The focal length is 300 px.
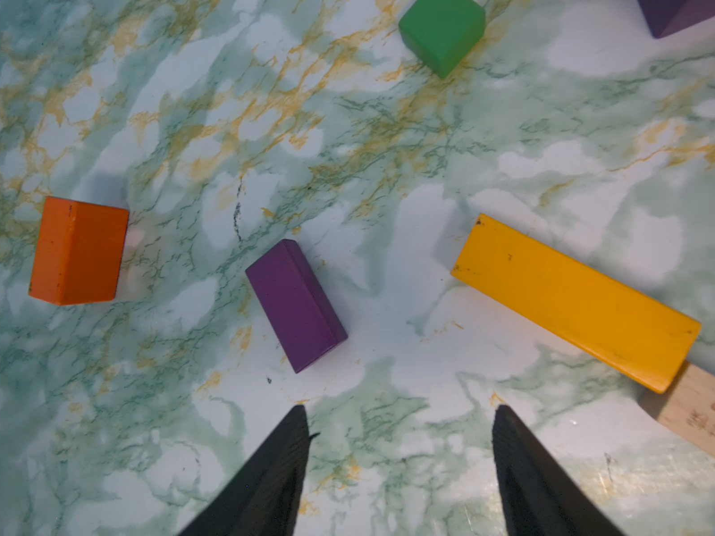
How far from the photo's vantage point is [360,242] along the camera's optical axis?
0.538 ft

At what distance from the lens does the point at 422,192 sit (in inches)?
5.95

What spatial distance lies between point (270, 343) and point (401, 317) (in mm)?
80

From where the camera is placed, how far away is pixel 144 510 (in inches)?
8.67

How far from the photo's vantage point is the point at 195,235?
0.206m

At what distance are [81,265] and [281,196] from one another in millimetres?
134

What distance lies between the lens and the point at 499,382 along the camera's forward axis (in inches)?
5.43

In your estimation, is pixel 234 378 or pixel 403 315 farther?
pixel 234 378

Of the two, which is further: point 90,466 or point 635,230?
point 90,466

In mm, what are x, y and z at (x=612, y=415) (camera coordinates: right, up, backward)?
(111, -60, -121)

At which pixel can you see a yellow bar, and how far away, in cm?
(575, 300), 11.3 cm

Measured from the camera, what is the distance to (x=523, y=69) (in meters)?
0.132

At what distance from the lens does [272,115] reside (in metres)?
0.185

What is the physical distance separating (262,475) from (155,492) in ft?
0.656

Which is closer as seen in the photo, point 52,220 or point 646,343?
point 646,343

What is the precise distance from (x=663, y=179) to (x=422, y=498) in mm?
178

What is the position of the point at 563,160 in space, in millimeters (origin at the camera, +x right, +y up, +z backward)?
(96, 47, -126)

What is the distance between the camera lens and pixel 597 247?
12.2 cm

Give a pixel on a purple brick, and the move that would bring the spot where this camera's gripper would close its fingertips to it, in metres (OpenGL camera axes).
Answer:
(296, 305), offset (-0.042, 0.028, -0.064)

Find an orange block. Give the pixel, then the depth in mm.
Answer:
(77, 251), 206 mm
